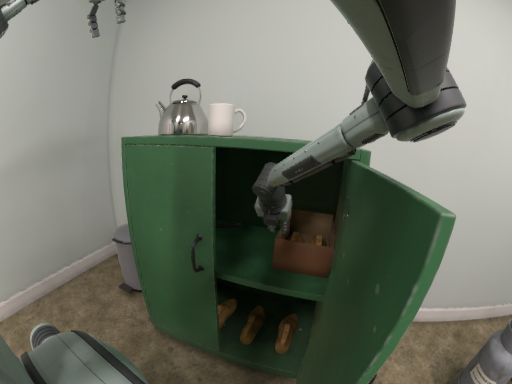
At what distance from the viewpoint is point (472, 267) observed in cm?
75.2

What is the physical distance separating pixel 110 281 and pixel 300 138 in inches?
55.81

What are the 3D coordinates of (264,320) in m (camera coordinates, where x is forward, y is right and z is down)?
(0.939, 0.040, 0.611)

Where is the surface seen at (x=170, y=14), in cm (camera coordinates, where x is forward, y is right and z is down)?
(96.5, -51.2, -106.3)

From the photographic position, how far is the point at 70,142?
1019 mm

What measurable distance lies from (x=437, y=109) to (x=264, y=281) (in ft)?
2.078

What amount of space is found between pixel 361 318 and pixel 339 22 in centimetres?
107.4

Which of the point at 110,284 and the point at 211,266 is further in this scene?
the point at 110,284

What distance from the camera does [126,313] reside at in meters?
0.934

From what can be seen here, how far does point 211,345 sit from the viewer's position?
29.88 inches

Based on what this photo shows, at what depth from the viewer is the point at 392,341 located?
153 millimetres

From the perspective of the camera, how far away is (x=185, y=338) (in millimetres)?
806

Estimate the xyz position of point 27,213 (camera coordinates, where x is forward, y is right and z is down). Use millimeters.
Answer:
(773, -1284, 121)

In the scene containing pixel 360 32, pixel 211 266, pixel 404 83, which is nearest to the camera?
pixel 360 32

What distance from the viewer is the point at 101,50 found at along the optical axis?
40.90 inches

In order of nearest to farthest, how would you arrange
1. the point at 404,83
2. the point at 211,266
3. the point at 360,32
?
the point at 360,32, the point at 404,83, the point at 211,266

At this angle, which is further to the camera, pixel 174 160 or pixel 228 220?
pixel 228 220

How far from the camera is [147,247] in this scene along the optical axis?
72.2cm

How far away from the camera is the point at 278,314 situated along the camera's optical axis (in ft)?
3.290

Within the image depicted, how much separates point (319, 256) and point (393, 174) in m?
0.514

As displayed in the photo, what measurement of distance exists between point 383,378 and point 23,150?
6.854ft

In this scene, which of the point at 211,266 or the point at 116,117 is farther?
the point at 116,117

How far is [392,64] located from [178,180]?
0.601 m
